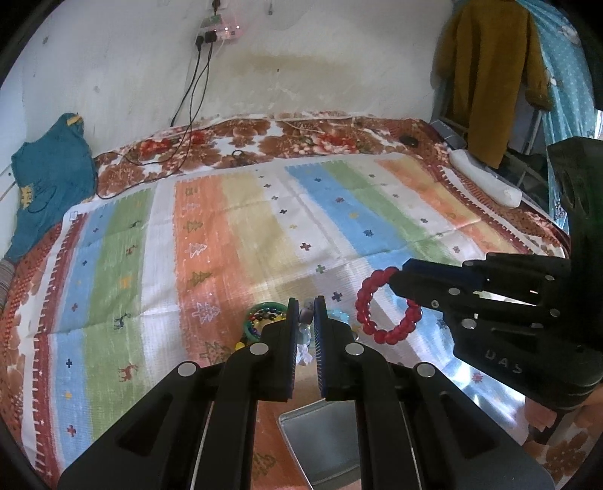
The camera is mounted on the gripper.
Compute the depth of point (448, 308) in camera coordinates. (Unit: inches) Maybe 4.0 inches.
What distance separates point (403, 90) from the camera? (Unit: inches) Point (403, 90) sits about 36.0 inches away.
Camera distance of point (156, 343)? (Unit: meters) Depth: 0.250 meters.
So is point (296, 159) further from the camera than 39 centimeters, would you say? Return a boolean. True
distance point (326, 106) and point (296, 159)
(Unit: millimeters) Close to 416 millimeters.
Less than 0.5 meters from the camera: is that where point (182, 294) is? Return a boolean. True
